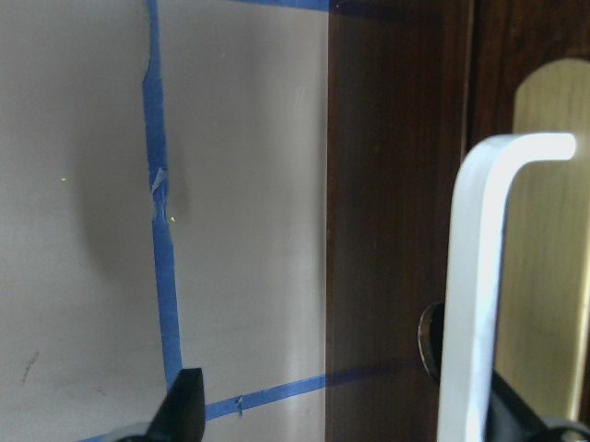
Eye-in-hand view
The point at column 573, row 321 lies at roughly 121 mm from the camera.
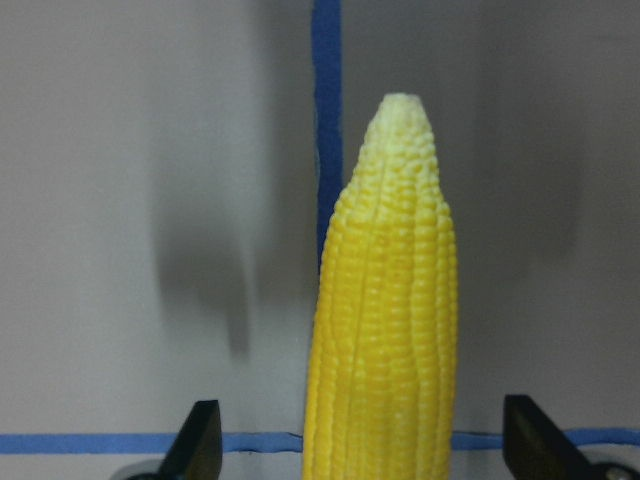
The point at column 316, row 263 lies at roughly 190 mm from the camera.
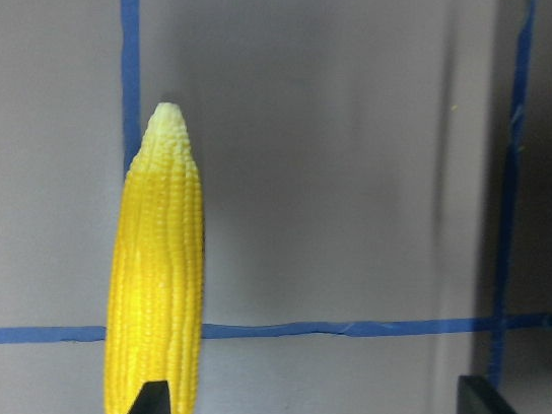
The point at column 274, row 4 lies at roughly 277 mm from the camera.
